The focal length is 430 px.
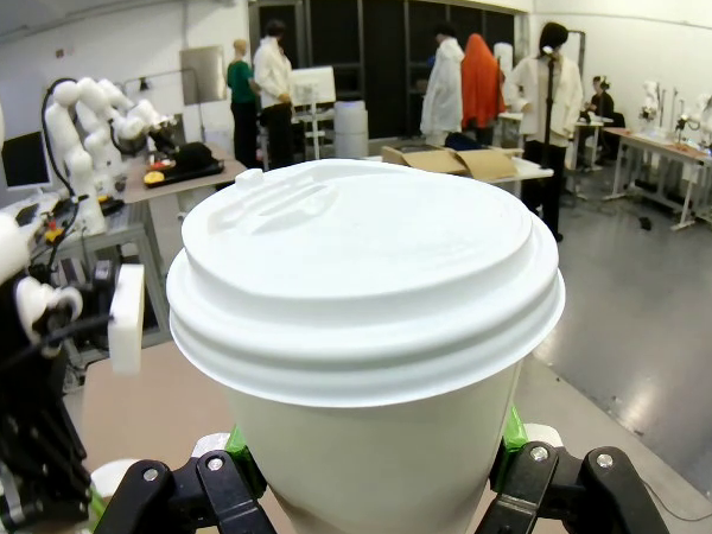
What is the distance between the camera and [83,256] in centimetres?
174.1

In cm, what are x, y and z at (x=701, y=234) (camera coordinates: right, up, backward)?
(358.4, 38.0, -346.6)

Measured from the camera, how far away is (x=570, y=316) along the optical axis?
240.6cm

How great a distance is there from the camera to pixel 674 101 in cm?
404.5

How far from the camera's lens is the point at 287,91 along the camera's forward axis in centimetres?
396.8

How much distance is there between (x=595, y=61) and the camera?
5.33m

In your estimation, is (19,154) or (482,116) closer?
(19,154)

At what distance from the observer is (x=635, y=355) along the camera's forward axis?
2036 millimetres

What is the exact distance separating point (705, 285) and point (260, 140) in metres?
4.53

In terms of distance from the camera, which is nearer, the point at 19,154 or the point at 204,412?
the point at 204,412

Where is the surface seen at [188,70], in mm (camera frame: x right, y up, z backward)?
(-2327, 2745, -5296)

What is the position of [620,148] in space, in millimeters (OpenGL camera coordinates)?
(2833, 1299, -3948)

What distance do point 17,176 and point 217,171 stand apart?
1.67 metres

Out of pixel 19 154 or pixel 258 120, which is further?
pixel 258 120

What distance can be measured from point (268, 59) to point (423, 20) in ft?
12.17

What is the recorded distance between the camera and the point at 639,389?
5.919 ft

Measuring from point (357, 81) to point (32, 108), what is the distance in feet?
15.83

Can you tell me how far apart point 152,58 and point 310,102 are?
2438 mm

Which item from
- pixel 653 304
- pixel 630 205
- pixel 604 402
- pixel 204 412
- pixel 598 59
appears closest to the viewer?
pixel 204 412

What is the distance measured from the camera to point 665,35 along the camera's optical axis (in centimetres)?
416.4

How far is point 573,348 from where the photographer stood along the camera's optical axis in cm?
214.1

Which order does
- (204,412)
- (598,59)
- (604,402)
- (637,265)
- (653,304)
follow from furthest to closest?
1. (598,59)
2. (637,265)
3. (653,304)
4. (604,402)
5. (204,412)

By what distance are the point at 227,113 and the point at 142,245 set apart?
4.49 metres
